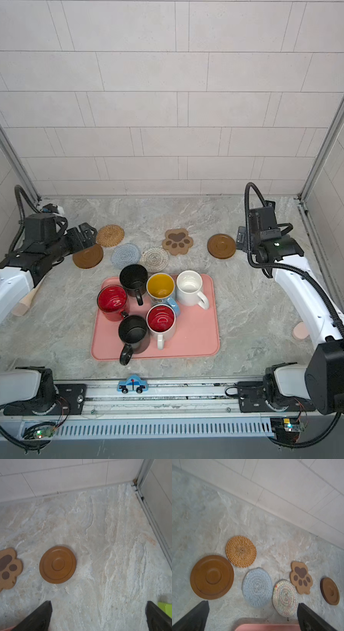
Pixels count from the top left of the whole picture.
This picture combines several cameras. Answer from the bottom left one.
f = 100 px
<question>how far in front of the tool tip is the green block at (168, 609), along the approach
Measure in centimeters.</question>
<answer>approx. 10 cm</answer>
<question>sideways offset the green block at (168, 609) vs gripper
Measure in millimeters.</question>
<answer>right: 189 mm</answer>
